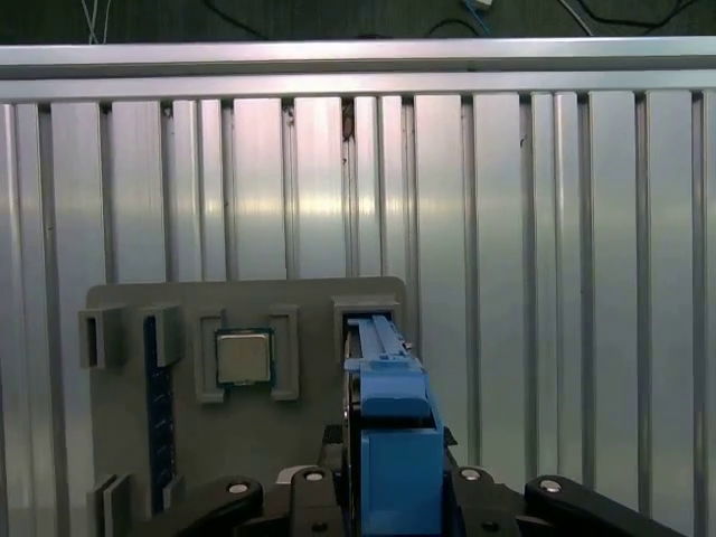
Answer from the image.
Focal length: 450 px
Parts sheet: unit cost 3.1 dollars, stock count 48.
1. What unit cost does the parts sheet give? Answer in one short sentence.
The unit cost is 3.1 dollars.
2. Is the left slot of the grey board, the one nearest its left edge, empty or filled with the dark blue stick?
Filled with the stick
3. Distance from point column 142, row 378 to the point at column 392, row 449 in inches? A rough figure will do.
about 8 in
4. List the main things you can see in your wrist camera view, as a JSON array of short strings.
["grey board with holders", "square silver chip", "dark blue stick", "light blue part", "black gripper", "ribbed metal surface", "cables"]
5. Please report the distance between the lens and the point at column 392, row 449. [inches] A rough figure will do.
about 4 in
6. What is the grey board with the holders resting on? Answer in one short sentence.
The grey board is resting on a ribbed metal surface.
